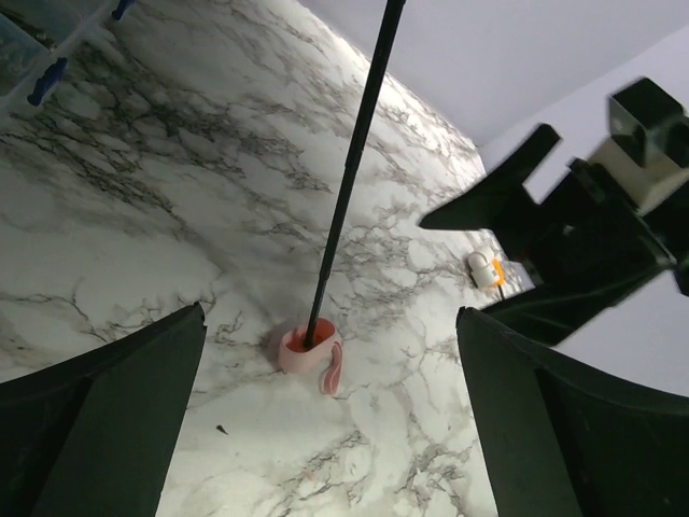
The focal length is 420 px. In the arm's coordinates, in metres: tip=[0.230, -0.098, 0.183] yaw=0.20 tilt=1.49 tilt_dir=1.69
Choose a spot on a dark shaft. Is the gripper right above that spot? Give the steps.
Dark shaft: pixel (374, 92)
Going straight down, the gripper lands at: (129, 406)
Error right in the picture: about 0.016 m
Error up in the picture: about 0.136 m
Picture right, in the arm's axes = (cos(yaw), sin(yaw)) = (cos(0.20), sin(0.20)) = (0.980, 0.199)
Picture up, in the arm's axes = (-sin(yaw), cos(yaw)) = (-0.199, 0.980)
Move = error right * picture right + error up * picture up = 0.016 * (0.980, 0.199) + 0.136 * (-0.199, 0.980) = (-0.011, 0.136) m
Target = tip + move = (0.230, -0.098) + (-0.011, 0.136) = (0.219, 0.038) m
Length of the move = sqrt((-0.011)^2 + 0.136^2) = 0.136 m
Lined up (within 0.02 m)? 0.136 >= 0.02, so no
